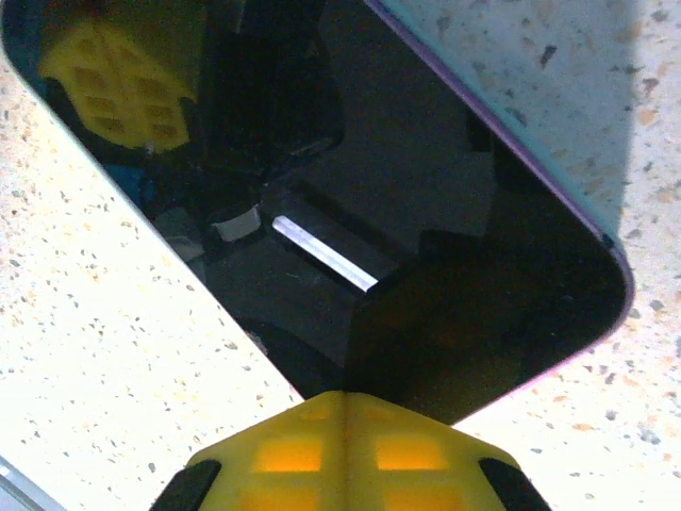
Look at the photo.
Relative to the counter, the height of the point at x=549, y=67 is 0.0 inches.
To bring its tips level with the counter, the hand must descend 0.7 inches.
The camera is 3.6 inches above the counter.
